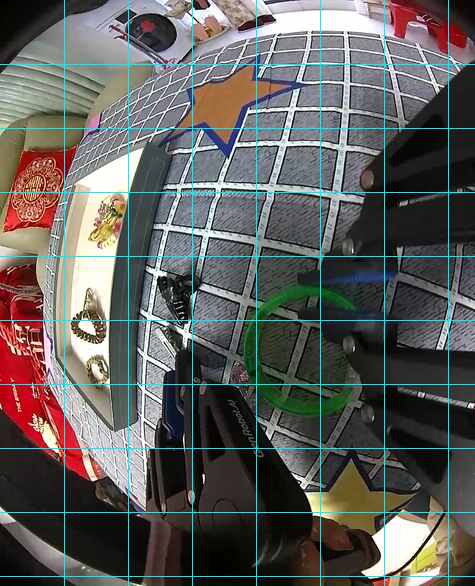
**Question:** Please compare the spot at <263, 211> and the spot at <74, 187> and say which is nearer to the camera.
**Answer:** spot at <263, 211>

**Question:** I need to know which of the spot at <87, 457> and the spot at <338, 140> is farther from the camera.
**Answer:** spot at <87, 457>

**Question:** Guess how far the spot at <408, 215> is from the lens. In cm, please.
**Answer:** 5

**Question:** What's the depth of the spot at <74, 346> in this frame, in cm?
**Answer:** 27

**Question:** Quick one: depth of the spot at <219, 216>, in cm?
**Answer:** 15

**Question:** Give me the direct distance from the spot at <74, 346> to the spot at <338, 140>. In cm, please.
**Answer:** 42

